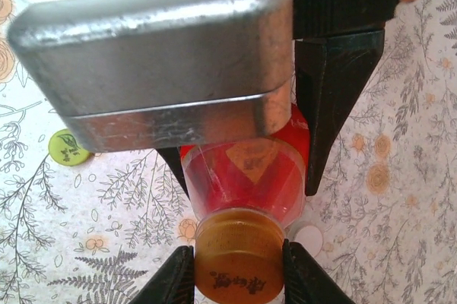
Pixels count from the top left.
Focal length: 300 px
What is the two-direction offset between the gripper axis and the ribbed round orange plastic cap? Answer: 0.1 cm right, 0.9 cm up
